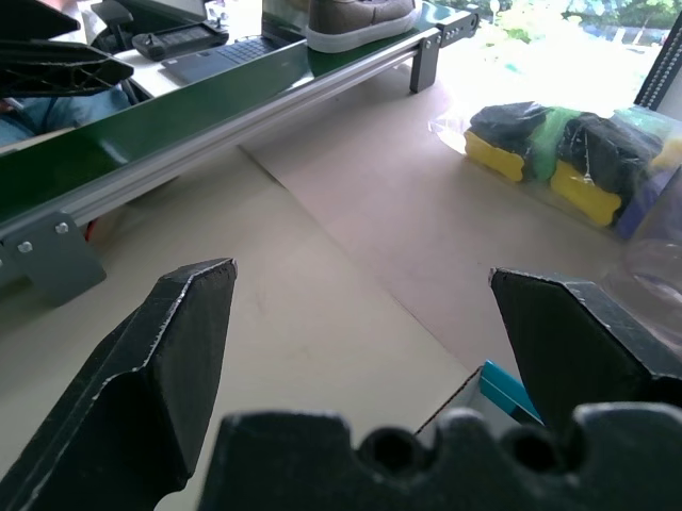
| est. distance the spot at x=226, y=20 to the spot at x=419, y=408 (centimetres) | 100.5 |
| distance from camera to the spot at x=226, y=20 (centimetres) | 96.1 |
| distance from the spot at x=344, y=284 to the spot at x=506, y=244 (centimetres) | 13.9 |
| distance camera to the spot at x=331, y=265 (centimetres) | 32.3 |
| the spot at x=506, y=244 depth (from camera) (centimetres) | 34.1 |
